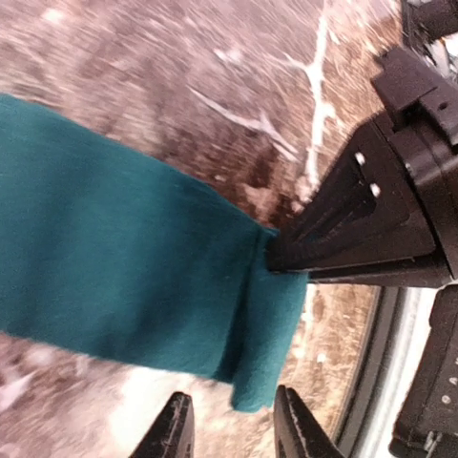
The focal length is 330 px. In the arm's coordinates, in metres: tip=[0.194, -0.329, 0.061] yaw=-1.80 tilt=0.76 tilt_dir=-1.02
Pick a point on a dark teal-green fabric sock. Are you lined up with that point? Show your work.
Dark teal-green fabric sock: at (72, 242)
Spot straight below the gripper: (168, 362)
Gap right in the image ~ -0.038 m
Gap up in the image ~ 0.051 m
Image right, in the arm's axes = (cos(yaw), sin(yaw)) = (cos(-1.80), sin(-1.80)) = (-0.227, -0.974)
Image up, in the arm's axes = (-sin(yaw), cos(yaw)) = (0.974, -0.227)
Move = gap right * image right + gap up * image up = -0.038 * (-0.227, -0.974) + 0.051 * (0.974, -0.227) = (0.058, 0.025) m
Goal = tip + move = (0.194, -0.329) + (0.058, 0.025) = (0.252, -0.304) m
Length of the move = sqrt(0.058**2 + 0.025**2) = 0.063 m
Lined up (within 0.02 m)? 0.063 >= 0.02, so no
